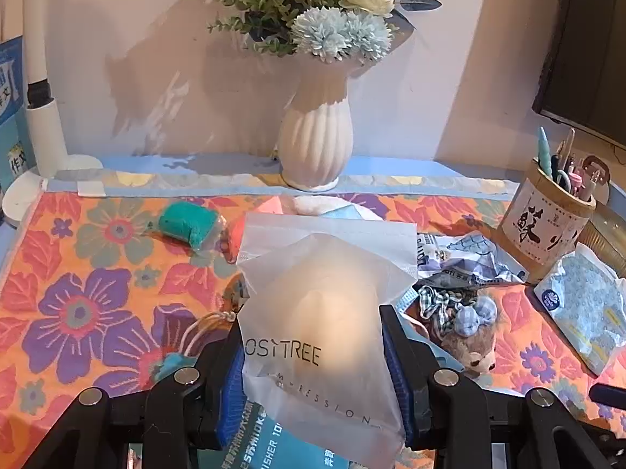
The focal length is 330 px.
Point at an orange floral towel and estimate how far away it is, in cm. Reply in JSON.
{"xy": [94, 300], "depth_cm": 23.2}
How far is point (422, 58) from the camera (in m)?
0.43
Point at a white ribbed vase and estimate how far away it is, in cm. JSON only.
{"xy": [316, 136], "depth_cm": 36.1}
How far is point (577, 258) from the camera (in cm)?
28.1
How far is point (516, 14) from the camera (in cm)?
39.2
